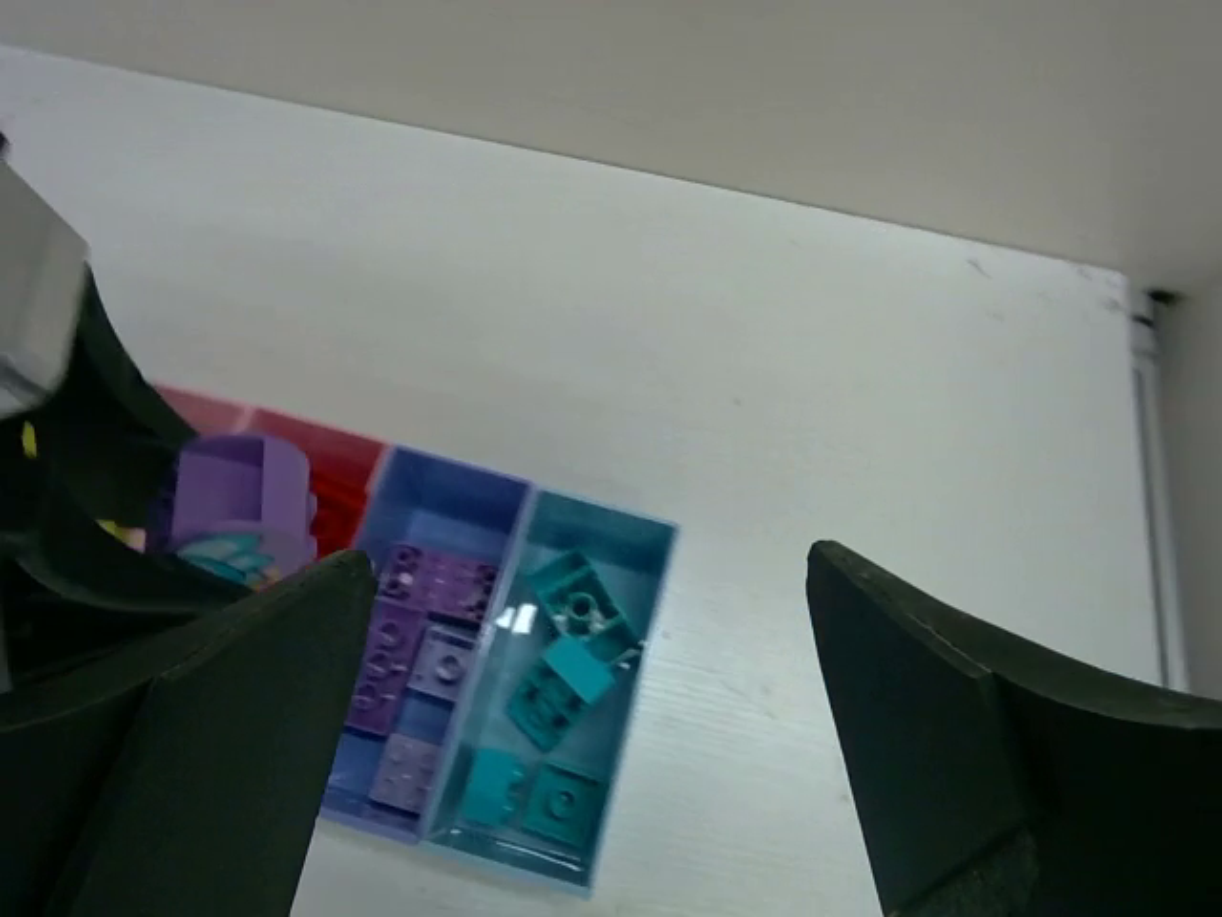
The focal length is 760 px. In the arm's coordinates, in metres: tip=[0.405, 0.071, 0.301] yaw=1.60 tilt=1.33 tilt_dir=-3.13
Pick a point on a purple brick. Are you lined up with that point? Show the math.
Purple brick: at (396, 629)
Where the gripper would land if lowered vertically: (572, 719)
Gap right in the picture ≈ -0.090 m
Gap up in the picture ≈ 0.046 m
Picture right, in the arm's axes = (cos(yaw), sin(yaw)) = (cos(1.60), sin(1.60)) = (-0.029, 1.000)
Picture up, in the arm's axes = (-sin(yaw), cos(yaw)) = (-1.000, -0.029)
Move = gap right × picture right + gap up × picture up = -0.090 × (-0.029, 1.000) + 0.046 × (-1.000, -0.029) = (-0.043, -0.091) m
Goal = tip + move = (0.405, 0.071) + (-0.043, -0.091) = (0.362, -0.020) m
Length of the move = √((-0.043)² + (-0.091)²) = 0.101 m
Lined up (within 0.02 m)? 0.101 ≥ 0.02, so no
